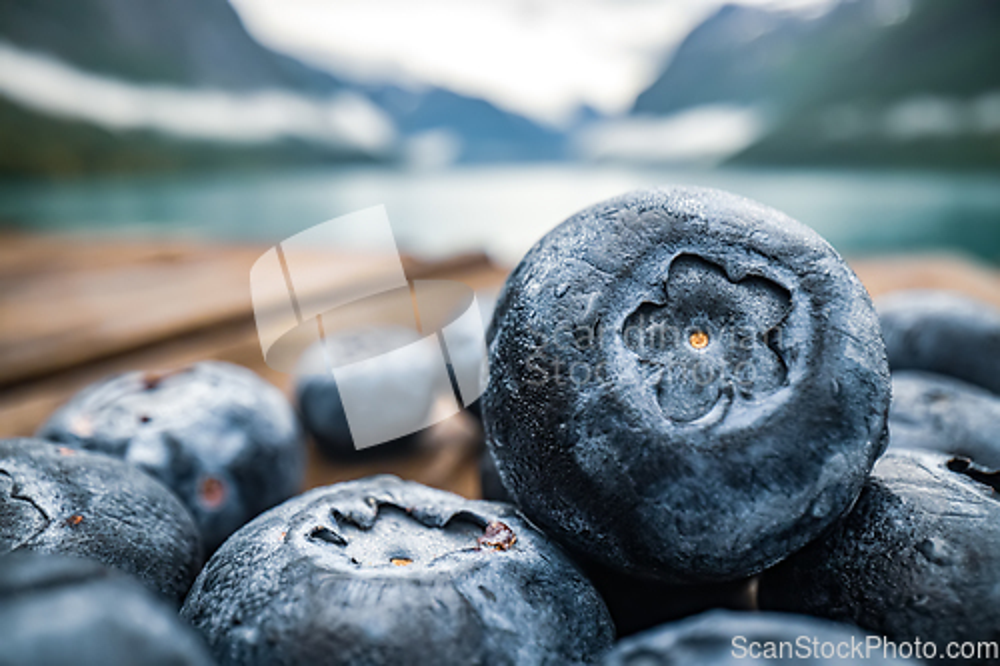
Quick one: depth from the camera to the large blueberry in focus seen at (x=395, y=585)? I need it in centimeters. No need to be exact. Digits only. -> 3
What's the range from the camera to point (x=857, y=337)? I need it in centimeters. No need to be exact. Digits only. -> 3
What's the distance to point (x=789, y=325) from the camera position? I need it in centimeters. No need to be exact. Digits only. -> 3
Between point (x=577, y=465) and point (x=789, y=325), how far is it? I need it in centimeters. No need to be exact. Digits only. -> 1
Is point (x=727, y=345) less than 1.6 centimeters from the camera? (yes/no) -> no
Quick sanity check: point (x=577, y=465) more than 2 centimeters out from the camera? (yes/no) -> yes
